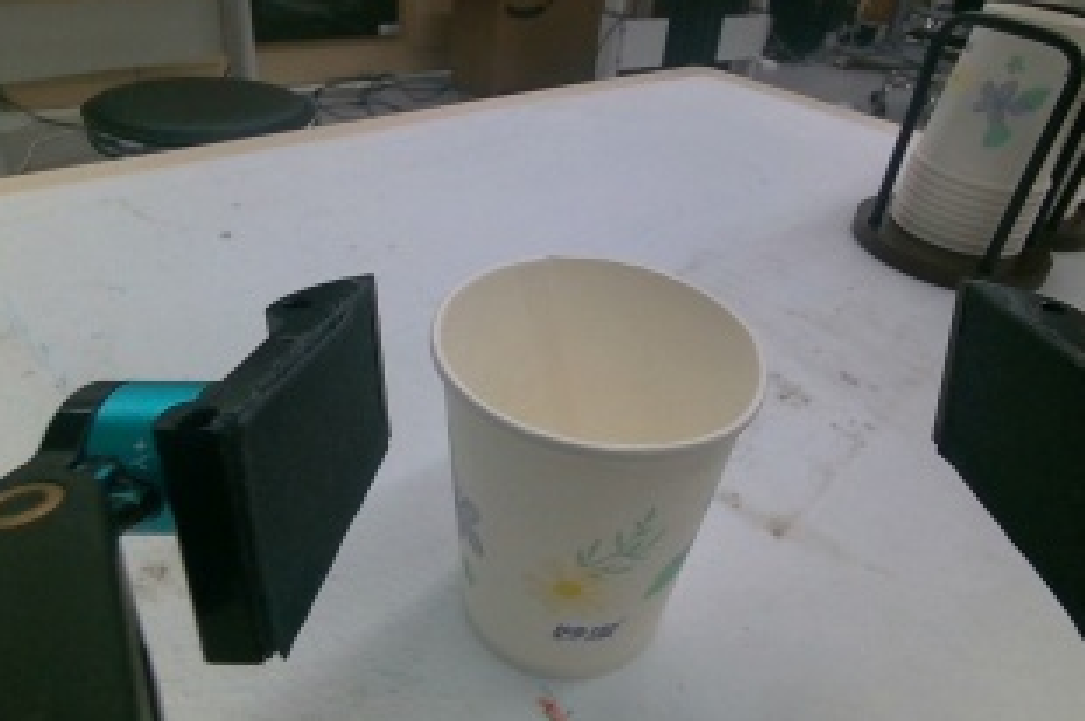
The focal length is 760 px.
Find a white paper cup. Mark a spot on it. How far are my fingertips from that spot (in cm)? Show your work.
Where the fingertips would meet: pixel (660, 365), depth ≈ 11.4 cm
White paper cup: pixel (603, 365), depth ≈ 19.8 cm
Ahead = object depth - fingertip depth = 19.8 - 11.4 = 8.4 cm
Right of the fingertips ≈ -0.7 cm
Down from the fingertips ≈ 0.6 cm
Straight-line distance = sqrt(ahead^2 + right^2 + down^2) = sqrt(8.4^2 + (-0.7)^2 + 0.6^2) = 8.5 cm
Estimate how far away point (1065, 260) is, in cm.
44.9
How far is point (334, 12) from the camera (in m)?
2.644
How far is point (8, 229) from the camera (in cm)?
33.4
